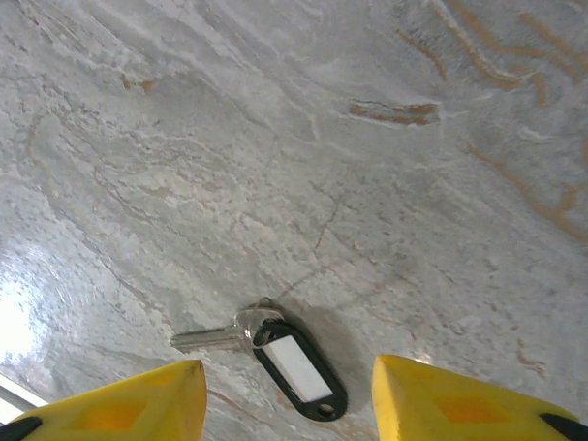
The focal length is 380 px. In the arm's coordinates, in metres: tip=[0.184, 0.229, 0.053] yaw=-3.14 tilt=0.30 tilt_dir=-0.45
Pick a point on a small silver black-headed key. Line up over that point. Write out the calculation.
Small silver black-headed key: pixel (274, 351)
Where the gripper would land: (320, 299)
Gap right in the picture ≈ -0.017 m
Gap up in the picture ≈ -0.024 m
Picture right, in the arm's axes = (cos(yaw), sin(yaw)) = (cos(-3.14), sin(-3.14)) = (-1.000, -0.002)
Picture up, in the arm's axes = (-sin(yaw), cos(yaw)) = (0.002, -1.000)
Move = gap right × picture right + gap up × picture up = -0.017 × (-1.000, -0.002) + (-0.024) × (0.002, -1.000) = (0.017, 0.024) m
Goal = tip + move = (0.184, 0.229) + (0.017, 0.024) = (0.201, 0.253) m
Length of the move = √(0.017² + 0.024²) = 0.029 m
Lined up before moving (within 0.02 m)? 0.029 ≥ 0.02, so no
